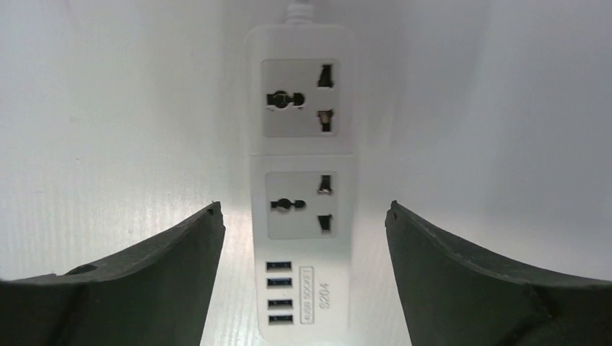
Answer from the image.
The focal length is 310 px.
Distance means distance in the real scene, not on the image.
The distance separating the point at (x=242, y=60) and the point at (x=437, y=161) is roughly 4.7 in.
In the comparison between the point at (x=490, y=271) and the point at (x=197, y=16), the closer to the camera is the point at (x=490, y=271).
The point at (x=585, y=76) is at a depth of 6.6 in.
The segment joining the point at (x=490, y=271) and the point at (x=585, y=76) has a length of 6.4 in.
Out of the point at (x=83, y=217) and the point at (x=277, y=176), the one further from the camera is the point at (x=83, y=217).
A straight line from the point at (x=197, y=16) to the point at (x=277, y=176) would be 3.6 in long.
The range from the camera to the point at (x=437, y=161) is 6.9 in.
